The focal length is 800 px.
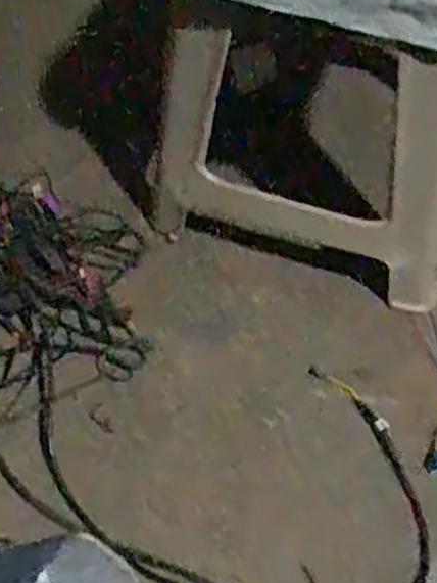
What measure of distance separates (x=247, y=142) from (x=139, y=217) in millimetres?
178

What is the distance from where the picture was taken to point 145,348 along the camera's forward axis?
3.056 ft

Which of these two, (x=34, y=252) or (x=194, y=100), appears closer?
(x=194, y=100)

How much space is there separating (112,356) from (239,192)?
0.785ft

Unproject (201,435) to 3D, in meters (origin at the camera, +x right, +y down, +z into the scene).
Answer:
(-0.019, 0.155, 0.886)

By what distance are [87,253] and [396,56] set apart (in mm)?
447

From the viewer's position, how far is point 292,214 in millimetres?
907

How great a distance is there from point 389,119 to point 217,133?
0.20 m

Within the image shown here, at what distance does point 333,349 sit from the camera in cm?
91.8

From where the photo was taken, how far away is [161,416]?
0.90 m

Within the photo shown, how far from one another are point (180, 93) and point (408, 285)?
33.5cm

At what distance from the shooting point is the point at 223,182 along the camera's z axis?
912 mm

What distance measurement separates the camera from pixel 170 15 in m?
0.78

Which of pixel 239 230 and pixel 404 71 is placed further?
pixel 239 230

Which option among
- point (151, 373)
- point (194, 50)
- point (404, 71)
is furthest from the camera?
point (151, 373)

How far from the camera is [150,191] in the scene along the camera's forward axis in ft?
3.13

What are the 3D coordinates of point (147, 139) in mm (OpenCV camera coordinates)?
(-84, -180, 932)

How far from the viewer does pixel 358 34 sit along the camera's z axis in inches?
26.51

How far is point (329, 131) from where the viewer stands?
0.81 meters

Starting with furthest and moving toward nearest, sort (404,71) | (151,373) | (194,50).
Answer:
(151,373), (194,50), (404,71)

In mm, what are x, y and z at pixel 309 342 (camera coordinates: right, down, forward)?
(104, 57, 922)

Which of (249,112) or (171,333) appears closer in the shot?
(249,112)

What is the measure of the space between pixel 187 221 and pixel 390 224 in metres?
0.24
